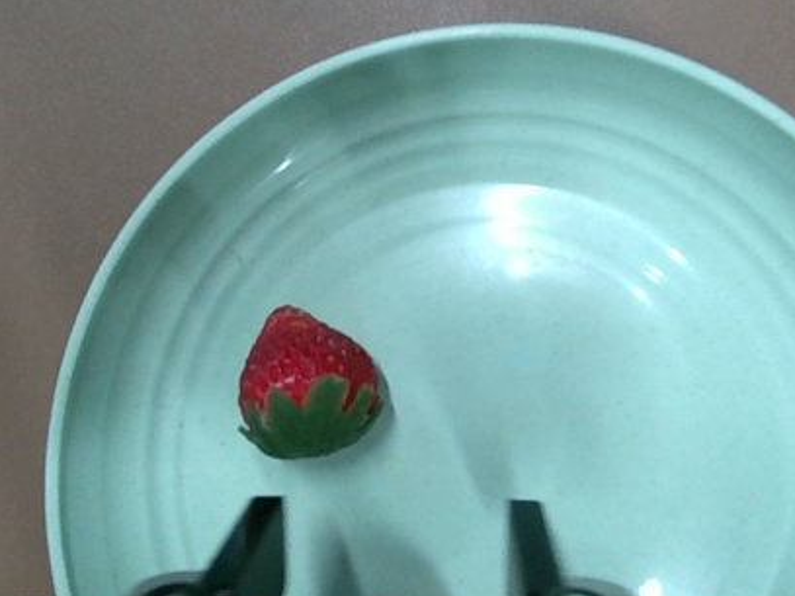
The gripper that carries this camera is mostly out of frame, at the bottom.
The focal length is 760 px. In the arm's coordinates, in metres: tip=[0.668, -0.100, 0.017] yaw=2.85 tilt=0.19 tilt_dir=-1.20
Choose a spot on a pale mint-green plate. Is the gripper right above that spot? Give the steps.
Pale mint-green plate: pixel (641, 313)
Spot straight below the gripper: (407, 546)
Gap right in the picture ≈ 0.057 m
Gap up in the picture ≈ 0.055 m
Picture right, in the arm's axes = (cos(yaw), sin(yaw)) = (cos(2.85), sin(2.85)) = (-0.958, 0.287)
Picture up, in the arm's axes = (-sin(yaw), cos(yaw)) = (-0.287, -0.958)
Move = gap right × picture right + gap up × picture up = 0.057 × (-0.958, 0.287) + 0.055 × (-0.287, -0.958) = (-0.070, -0.036) m
Target = tip + move = (0.668, -0.100) + (-0.070, -0.036) = (0.598, -0.136) m
Length of the move = √((-0.070)² + (-0.036)²) = 0.079 m
Lined up (within 0.02 m)? 0.079 ≥ 0.02, so no
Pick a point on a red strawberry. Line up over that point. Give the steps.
Red strawberry: pixel (311, 401)
Spot straight below the gripper: (407, 546)
Gap right in the picture ≈ -0.015 m
Gap up in the picture ≈ 0.037 m
Picture right, in the arm's axes = (cos(yaw), sin(yaw)) = (cos(2.85), sin(2.85)) = (-0.958, 0.287)
Picture up, in the arm's axes = (-sin(yaw), cos(yaw)) = (-0.287, -0.958)
Move = gap right × picture right + gap up × picture up = -0.015 × (-0.958, 0.287) + 0.037 × (-0.287, -0.958) = (0.004, -0.040) m
Target = tip + move = (0.668, -0.100) + (0.004, -0.040) = (0.672, -0.140) m
Length of the move = √(0.004² + (-0.040)²) = 0.040 m
Lined up already (within 0.02 m)? 0.040 ≥ 0.02, so no
